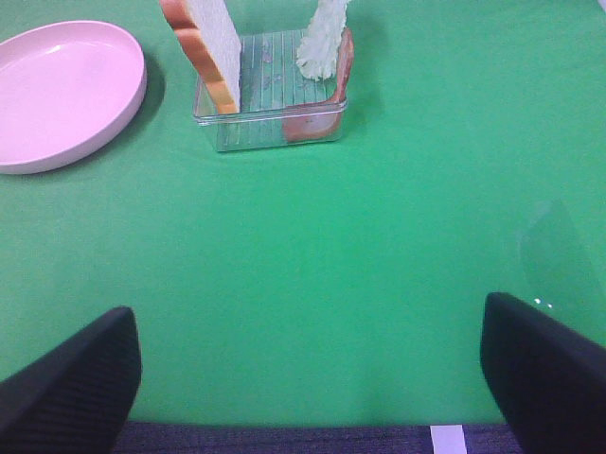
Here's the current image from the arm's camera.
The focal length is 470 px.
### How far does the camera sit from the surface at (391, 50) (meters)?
0.490 m

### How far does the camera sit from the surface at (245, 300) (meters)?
0.351 m

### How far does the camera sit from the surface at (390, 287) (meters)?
0.345 m

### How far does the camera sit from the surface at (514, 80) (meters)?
0.447 m

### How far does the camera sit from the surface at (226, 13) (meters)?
0.464 m

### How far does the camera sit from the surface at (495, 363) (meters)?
0.113 m

